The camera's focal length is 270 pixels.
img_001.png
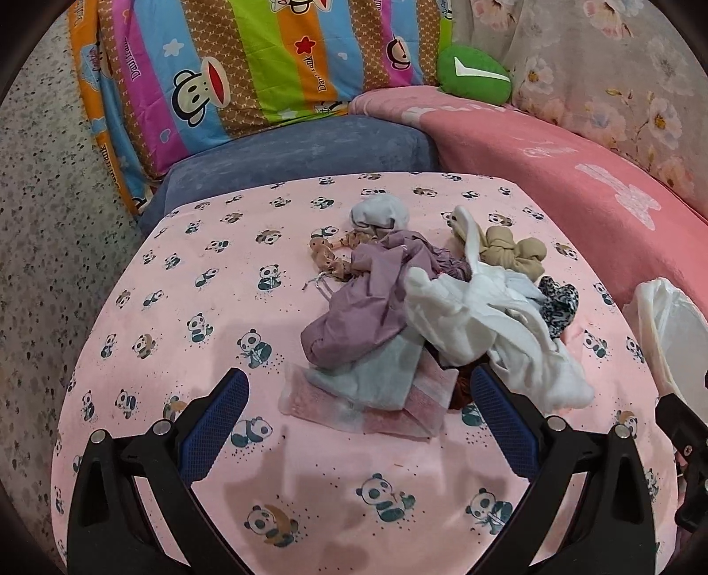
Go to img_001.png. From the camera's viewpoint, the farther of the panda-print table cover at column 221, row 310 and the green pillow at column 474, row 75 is the green pillow.
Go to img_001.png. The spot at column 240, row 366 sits 199 mm from the camera.
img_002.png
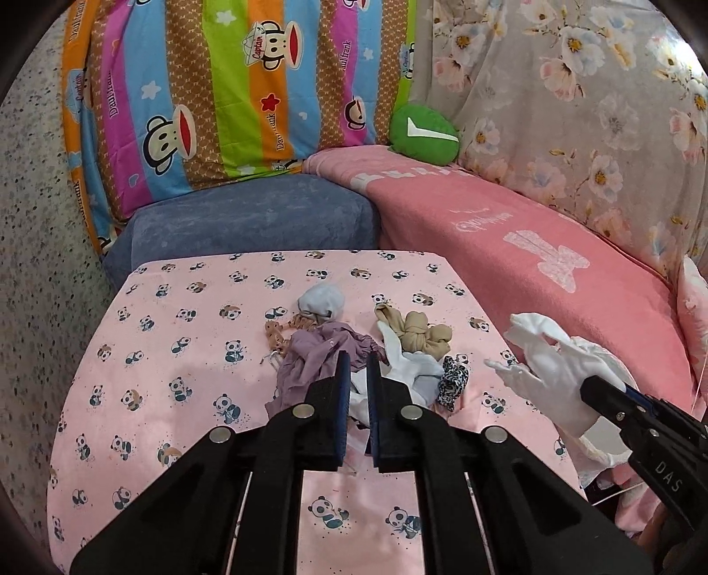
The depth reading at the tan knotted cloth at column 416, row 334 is 328 mm.
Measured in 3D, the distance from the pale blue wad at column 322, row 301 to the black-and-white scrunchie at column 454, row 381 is 184 mm.
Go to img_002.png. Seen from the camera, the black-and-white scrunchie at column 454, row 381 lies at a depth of 249 mm.
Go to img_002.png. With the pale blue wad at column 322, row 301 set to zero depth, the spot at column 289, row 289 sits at 76 mm.
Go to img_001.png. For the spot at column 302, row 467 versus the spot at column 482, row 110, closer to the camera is the spot at column 302, row 467.
